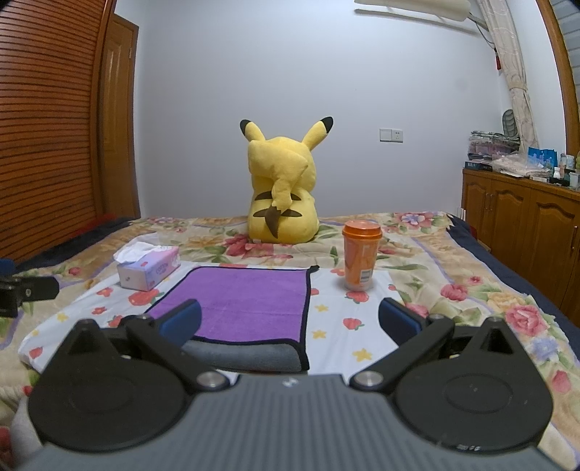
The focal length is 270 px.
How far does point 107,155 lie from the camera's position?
5.027 ft

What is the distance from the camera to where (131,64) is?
1.558 m

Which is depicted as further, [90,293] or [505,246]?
[505,246]

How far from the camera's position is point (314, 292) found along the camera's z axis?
1.768 ft

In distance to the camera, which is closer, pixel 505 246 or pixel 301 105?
pixel 505 246

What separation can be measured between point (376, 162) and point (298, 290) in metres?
1.473

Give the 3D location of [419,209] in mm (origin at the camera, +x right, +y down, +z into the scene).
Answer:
(940, -205, 1812)

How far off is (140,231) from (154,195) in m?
1.161

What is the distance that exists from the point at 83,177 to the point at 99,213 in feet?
0.591

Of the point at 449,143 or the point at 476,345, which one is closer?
the point at 476,345

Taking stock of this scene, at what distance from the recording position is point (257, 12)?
57.95 inches

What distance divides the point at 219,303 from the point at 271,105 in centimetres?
159.2

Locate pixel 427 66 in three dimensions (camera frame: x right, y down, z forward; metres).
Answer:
(0.998, -1.253, 1.483)

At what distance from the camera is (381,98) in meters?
1.610

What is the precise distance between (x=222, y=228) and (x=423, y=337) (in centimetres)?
105.6

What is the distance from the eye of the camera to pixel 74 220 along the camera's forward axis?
2.618ft

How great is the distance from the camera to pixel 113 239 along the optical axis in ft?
2.731

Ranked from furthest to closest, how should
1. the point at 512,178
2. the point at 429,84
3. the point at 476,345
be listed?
the point at 429,84 → the point at 512,178 → the point at 476,345

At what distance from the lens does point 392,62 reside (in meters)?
1.515

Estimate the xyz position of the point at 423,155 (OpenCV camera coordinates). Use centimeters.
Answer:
(94.4, -58.4, 169.0)

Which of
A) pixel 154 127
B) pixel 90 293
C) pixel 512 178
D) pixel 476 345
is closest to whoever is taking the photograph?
pixel 476 345

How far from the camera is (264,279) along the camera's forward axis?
0.591 metres

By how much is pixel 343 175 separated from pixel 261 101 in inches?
30.52
